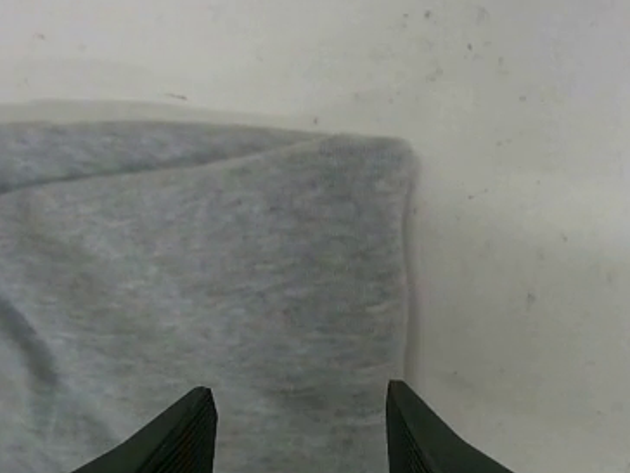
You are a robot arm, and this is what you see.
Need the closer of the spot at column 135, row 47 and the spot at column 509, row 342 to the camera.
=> the spot at column 509, row 342
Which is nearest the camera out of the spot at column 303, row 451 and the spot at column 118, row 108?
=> the spot at column 303, row 451
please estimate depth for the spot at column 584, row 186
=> 17.7 centimeters
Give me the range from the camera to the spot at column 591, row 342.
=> 17.4 centimeters
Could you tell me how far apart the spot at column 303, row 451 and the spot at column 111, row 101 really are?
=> 15.1 centimeters
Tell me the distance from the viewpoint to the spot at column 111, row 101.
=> 25.9 centimeters
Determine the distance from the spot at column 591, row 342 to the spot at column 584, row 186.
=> 4.0 centimeters
